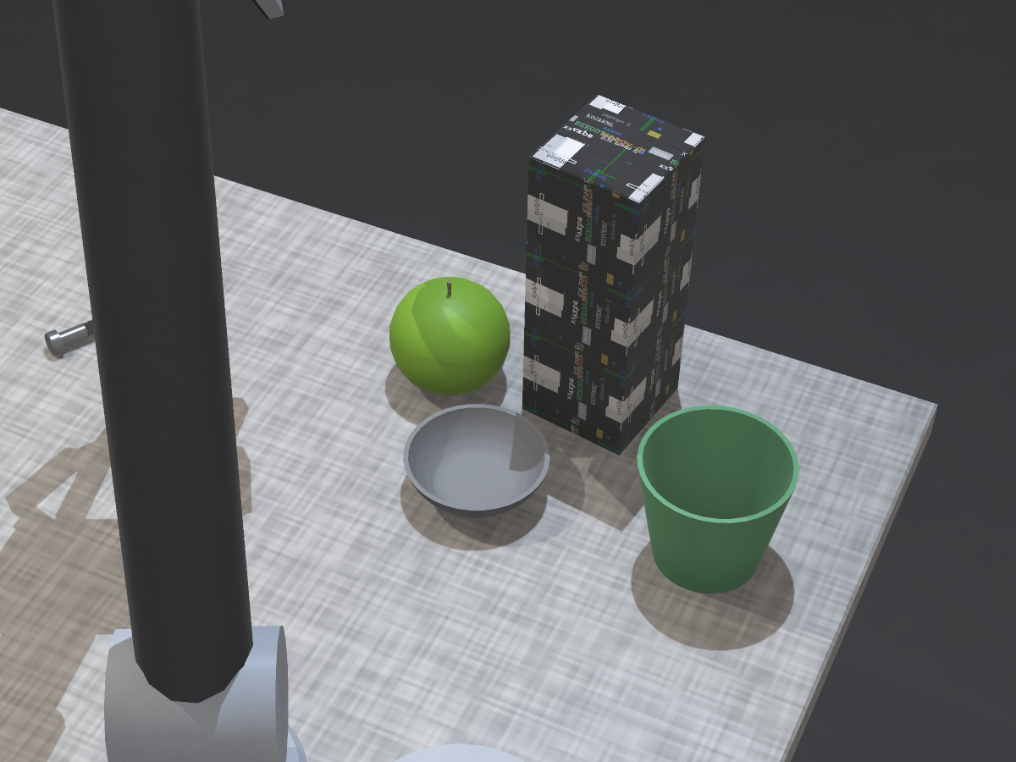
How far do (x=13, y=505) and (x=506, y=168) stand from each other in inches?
55.98

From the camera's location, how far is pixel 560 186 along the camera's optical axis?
1.040 m

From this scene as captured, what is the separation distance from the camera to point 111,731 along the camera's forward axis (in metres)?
0.865

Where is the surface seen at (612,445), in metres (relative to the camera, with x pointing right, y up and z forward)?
(0.064, -0.040, 1.149)

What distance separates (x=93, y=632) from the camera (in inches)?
41.27

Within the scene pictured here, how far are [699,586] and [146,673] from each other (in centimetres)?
34.4

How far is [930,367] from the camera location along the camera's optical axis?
7.213ft

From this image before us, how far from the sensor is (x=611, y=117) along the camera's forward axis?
1.067 meters

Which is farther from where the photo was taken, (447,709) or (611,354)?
(611,354)

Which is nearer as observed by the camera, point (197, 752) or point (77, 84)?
point (77, 84)

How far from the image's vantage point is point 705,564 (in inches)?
41.28

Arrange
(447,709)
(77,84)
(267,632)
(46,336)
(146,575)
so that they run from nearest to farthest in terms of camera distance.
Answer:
(77,84)
(146,575)
(267,632)
(447,709)
(46,336)

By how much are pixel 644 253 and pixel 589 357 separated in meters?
0.090

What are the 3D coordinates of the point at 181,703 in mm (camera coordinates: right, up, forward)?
(-151, -149, 865)

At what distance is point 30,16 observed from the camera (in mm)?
2702

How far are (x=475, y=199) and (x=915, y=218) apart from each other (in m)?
0.566

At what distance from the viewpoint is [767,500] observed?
1.080 metres
